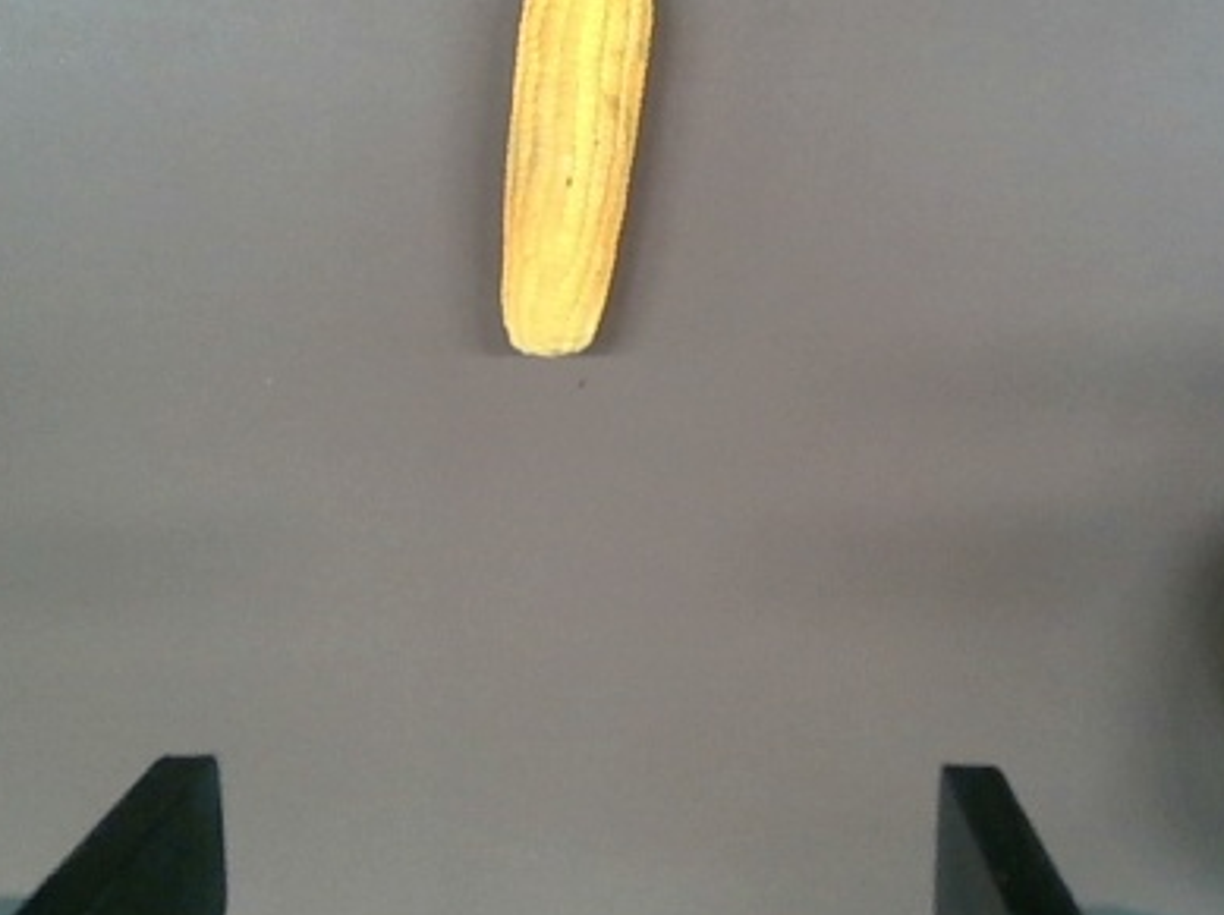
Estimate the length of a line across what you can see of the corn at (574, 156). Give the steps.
True size ≈ 4.7 cm
Endpoints: (508, 148), (630, 163)
Apparent size = √((630 − 508)² + (163 − 148)²) = 123 px
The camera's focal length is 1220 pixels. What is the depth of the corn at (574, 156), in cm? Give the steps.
Distance from the camera = focal length × true size ÷ apparent size = 1220 × 4.7 ÷ 123 = 46.6 cm
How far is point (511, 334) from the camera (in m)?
0.495
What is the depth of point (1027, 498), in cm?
54.5
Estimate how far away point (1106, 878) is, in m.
0.585
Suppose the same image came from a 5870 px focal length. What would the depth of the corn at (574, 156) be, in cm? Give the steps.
Distance from the camera = focal length × true size ÷ apparent size = 5870 × 4.7 ÷ 123 = 224.3 cm
